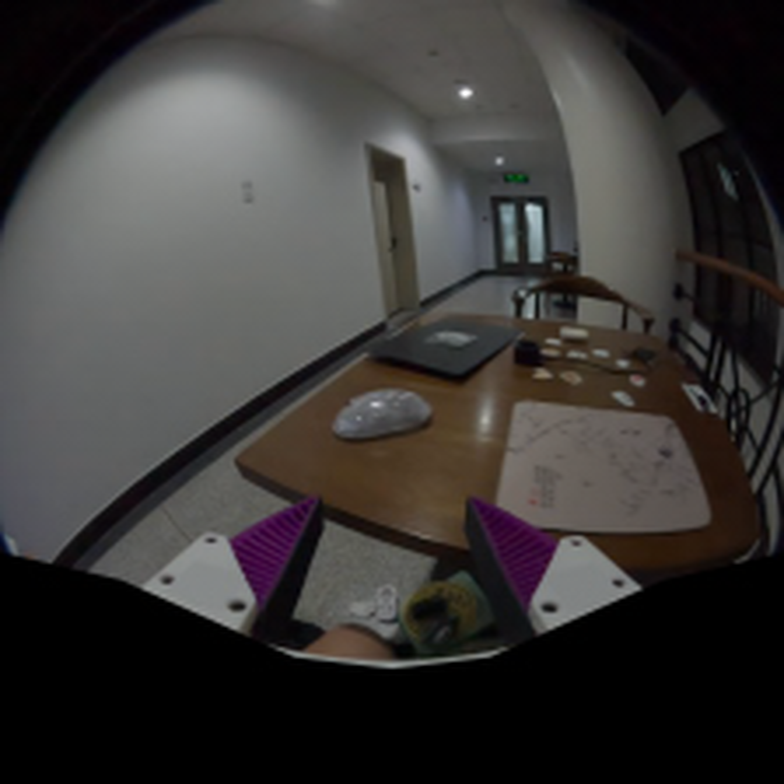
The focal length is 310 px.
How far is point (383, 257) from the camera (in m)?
3.400
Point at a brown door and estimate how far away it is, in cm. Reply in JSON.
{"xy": [397, 232], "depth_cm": 353.4}
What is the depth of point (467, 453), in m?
0.307
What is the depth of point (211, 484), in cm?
135.4
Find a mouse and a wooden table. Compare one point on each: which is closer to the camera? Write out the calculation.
Mouse: pixel (383, 414), depth ≈ 36.4 cm
Wooden table: pixel (456, 474), depth ≈ 28.2 cm
Depths: 28.2 < 36.4
Closer: wooden table
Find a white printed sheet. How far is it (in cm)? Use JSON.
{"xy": [603, 463], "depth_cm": 25.2}
